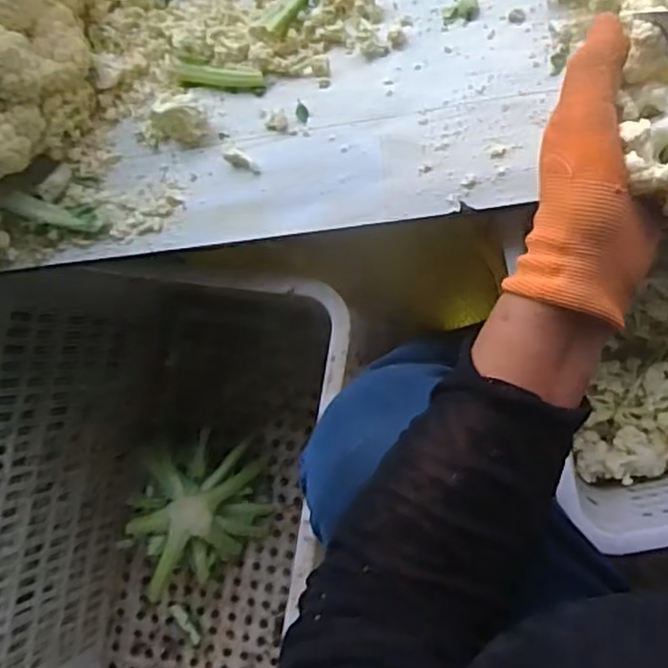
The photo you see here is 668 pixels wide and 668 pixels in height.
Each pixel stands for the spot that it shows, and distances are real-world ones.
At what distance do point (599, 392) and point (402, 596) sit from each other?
1.361ft

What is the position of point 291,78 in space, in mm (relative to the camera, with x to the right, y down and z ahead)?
(-27, -197, 554)

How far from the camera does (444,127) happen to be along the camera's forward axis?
1.671 feet

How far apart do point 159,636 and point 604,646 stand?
2.335 ft

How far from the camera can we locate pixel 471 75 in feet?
1.657

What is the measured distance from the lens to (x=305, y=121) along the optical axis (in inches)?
21.62

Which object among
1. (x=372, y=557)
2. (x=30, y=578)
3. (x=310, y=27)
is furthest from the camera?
(x=30, y=578)

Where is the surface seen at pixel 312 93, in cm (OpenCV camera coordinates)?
(-1.1, -18.5, 54.8)

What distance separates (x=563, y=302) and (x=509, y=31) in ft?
0.928

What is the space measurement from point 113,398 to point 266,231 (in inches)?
15.41

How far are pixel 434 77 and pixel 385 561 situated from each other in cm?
35.3

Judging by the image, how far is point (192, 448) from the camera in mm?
844

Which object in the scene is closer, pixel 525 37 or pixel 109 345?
pixel 525 37

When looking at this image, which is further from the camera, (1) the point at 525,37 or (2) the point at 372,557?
(1) the point at 525,37

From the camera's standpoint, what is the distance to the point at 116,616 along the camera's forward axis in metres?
0.900

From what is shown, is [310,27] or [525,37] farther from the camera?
[310,27]

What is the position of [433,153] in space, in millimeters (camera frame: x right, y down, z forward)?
(77, -134, 511)

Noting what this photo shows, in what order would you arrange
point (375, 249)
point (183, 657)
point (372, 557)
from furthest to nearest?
point (183, 657) > point (375, 249) > point (372, 557)

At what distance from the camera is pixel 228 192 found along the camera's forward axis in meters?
0.564

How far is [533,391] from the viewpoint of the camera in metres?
0.323

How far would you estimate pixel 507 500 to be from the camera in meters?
0.337

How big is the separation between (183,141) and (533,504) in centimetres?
39.4

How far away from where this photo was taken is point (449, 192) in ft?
1.664
